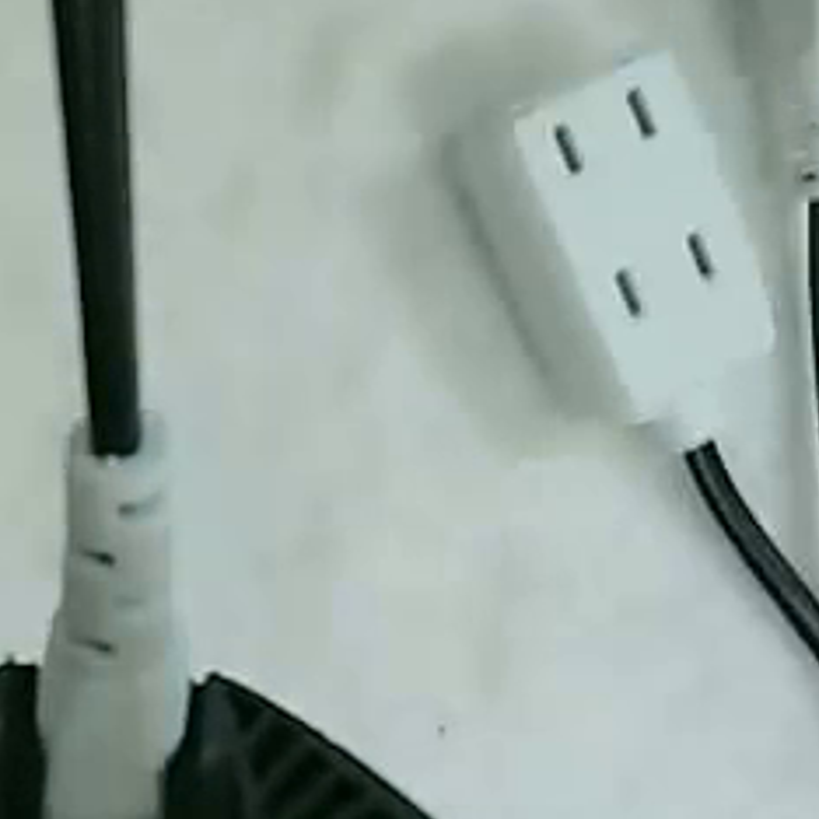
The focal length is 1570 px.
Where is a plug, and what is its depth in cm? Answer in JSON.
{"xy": [603, 208], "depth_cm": 21.7}
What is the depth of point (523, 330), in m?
0.24
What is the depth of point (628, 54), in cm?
24.0
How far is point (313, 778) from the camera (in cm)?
12.2
